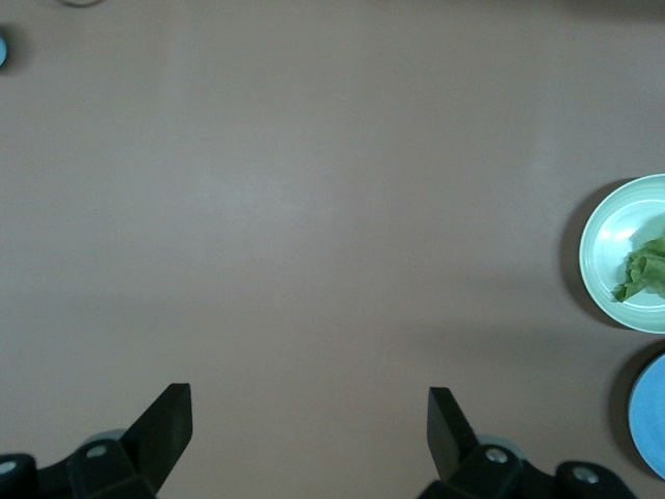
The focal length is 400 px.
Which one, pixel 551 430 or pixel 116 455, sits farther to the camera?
pixel 551 430

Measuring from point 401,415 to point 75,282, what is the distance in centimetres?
51.7

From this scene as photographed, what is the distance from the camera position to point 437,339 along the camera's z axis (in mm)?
547

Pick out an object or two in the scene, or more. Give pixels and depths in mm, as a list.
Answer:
- lettuce (646,270): 497 mm
- mint plate (608,244): 510 mm

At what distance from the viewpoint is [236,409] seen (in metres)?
0.581

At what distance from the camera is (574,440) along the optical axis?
0.534m

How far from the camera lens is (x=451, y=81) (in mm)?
531

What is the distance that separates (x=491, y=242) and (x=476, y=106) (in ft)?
0.594

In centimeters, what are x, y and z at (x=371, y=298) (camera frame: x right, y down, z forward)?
(4.9, 6.2, 55.4)

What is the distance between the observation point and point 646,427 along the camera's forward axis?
51.2cm

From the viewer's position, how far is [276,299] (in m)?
0.568

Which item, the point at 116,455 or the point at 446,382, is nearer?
the point at 116,455

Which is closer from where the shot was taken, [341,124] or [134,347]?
[341,124]

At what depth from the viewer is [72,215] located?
23.46 inches

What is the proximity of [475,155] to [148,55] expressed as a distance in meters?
0.482

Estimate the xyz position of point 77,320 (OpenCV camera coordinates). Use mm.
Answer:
(-390, 101, 602)

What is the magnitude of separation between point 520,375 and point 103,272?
0.611 m

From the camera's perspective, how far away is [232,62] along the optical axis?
0.561 m
